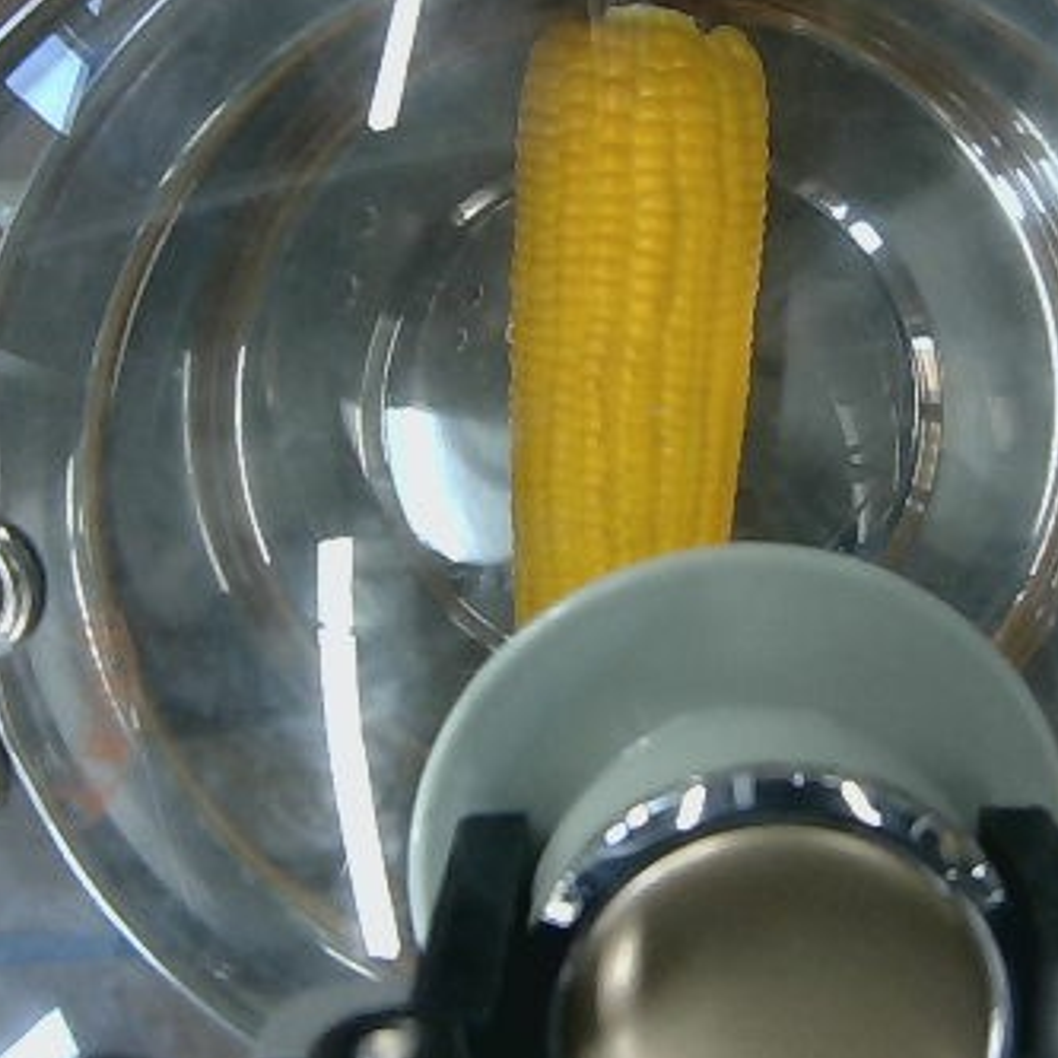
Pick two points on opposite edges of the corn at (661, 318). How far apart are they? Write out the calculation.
Actual size ≈ 4.8 cm
Endpoints: (514, 312), (752, 323)
Size in the image = √((752 - 514)² + (323 - 312)²) = 238 px
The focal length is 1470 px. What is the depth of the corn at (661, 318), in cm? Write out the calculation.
Depth = focal length · actual size / size in the image = 1470 · 4.8 / 238 = 29.6 cm
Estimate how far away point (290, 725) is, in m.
0.26
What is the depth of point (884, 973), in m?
0.12
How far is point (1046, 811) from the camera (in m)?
0.15
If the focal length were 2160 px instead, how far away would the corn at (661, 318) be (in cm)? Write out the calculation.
Depth = focal length · actual size / size in the image = 2160 · 4.8 / 238 = 43.6 cm
